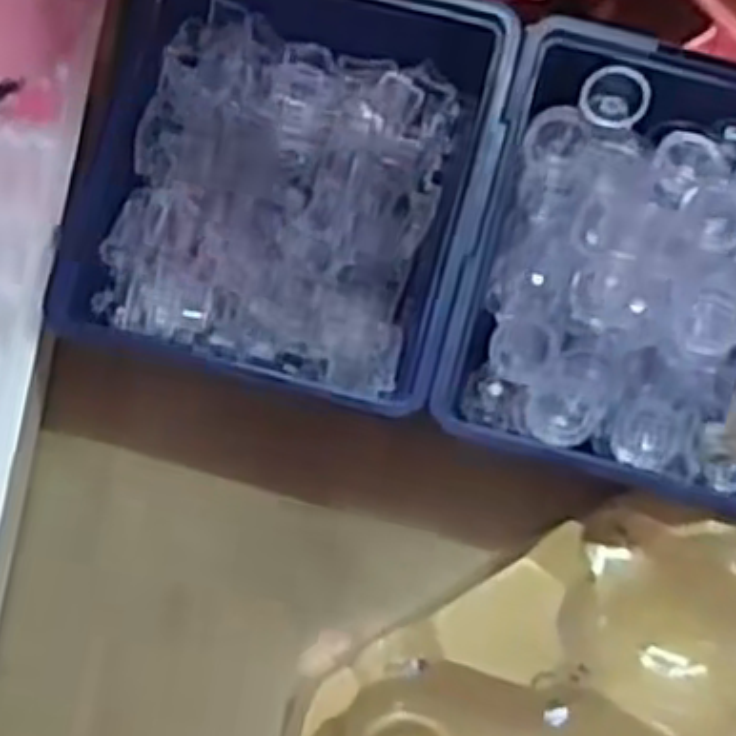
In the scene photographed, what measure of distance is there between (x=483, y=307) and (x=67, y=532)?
0.592ft

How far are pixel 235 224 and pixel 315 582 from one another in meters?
0.144

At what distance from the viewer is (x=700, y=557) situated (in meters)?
0.464

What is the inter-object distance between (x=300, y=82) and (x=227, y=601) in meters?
0.207

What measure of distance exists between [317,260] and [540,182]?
0.301 ft

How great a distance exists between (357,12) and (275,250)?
0.100m

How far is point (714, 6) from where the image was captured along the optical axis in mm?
491

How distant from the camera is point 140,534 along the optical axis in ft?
1.566

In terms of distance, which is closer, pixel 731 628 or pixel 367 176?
pixel 731 628

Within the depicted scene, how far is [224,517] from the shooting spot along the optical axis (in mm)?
477

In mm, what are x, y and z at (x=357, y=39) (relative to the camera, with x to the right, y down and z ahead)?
(-5, -131, 501)

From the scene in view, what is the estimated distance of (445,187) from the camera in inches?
19.52

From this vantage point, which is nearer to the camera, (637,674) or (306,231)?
(637,674)

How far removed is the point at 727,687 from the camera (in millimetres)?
445

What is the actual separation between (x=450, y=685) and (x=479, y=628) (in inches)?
1.38

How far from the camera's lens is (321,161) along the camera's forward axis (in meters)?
0.509

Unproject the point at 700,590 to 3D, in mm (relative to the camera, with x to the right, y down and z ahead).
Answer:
(120, 81, 464)

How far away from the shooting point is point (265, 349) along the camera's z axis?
46.1 cm

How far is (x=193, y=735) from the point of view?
0.459 metres

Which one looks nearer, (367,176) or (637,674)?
(637,674)

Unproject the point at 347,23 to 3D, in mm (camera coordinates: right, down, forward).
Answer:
(-9, -137, 499)
